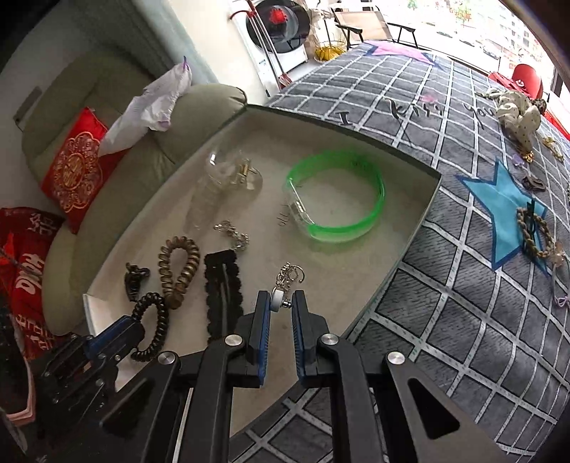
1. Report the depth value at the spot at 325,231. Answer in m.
0.138 m
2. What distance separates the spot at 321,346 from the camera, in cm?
7.5 cm
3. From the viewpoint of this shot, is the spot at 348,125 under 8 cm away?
no
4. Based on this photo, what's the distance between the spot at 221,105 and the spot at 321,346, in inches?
20.0 in
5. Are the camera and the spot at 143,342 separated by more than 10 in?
no
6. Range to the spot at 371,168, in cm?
15.1 cm
